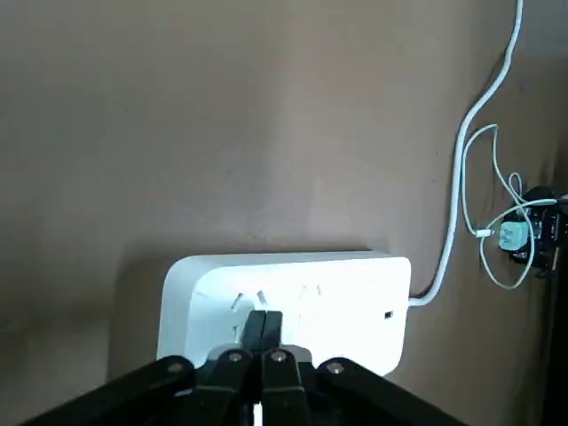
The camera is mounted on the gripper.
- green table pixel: green table not visible
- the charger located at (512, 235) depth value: 51.4 cm
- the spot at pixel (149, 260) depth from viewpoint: 15.3 cm
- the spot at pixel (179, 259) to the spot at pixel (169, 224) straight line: 1.7 cm
